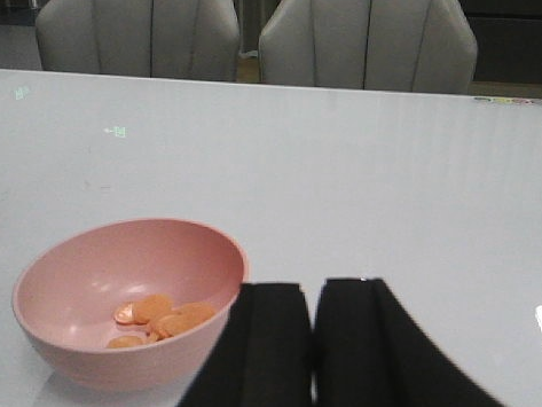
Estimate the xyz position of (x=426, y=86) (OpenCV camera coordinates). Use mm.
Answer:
(345, -259, 1224)

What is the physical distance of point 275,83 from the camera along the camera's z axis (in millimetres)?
1243

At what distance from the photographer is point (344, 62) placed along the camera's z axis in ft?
4.247

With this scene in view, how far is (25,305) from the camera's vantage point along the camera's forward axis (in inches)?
12.97

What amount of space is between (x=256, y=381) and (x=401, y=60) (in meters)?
1.254

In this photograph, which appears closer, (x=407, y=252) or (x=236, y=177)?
(x=407, y=252)

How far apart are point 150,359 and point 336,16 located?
111.7 cm

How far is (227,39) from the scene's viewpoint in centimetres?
125.0

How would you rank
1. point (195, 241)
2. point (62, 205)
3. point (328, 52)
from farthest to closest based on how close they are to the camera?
1. point (328, 52)
2. point (62, 205)
3. point (195, 241)

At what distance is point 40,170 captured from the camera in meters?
0.617

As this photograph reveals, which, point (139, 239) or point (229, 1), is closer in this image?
point (139, 239)

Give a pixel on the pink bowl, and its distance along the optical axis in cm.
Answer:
(124, 303), 39.9 cm

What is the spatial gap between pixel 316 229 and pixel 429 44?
0.849 meters

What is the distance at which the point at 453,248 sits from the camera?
0.481m

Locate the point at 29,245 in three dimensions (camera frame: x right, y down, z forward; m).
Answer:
(-0.199, 0.034, 0.482)

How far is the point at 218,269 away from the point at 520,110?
59.5 cm

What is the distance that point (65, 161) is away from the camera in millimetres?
639

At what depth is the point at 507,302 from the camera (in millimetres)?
418
